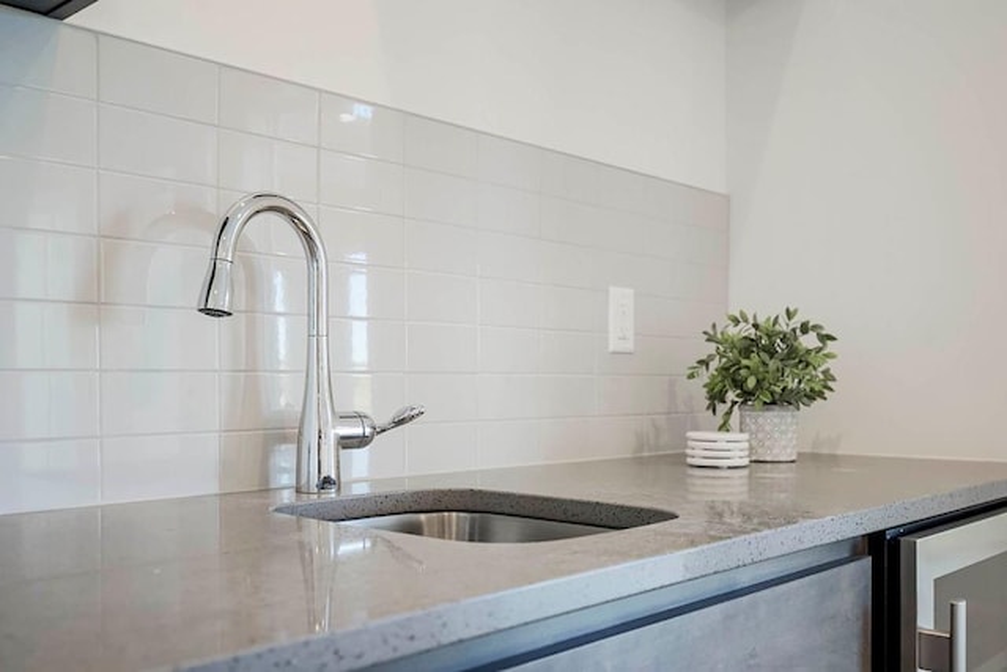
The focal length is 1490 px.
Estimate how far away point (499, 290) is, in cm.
232.8
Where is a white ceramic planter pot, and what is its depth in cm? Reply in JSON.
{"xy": [771, 433], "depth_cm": 242.4}
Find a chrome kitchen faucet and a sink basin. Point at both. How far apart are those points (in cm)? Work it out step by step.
Chrome kitchen faucet: at (318, 380), depth ≈ 194.6 cm
Sink basin: at (477, 515), depth ≈ 201.7 cm
Offset in the image plane ≈ 27.6 cm
Depth offset = 201.7 − 194.6 = 7.1 cm
Distance = √(offset in the image plane² + depth offset²) = √(27.6² + 7.1²) = 28.5 cm
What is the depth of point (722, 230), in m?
2.815
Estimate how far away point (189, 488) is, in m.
1.930
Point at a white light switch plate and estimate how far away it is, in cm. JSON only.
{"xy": [620, 320], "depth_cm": 255.3}
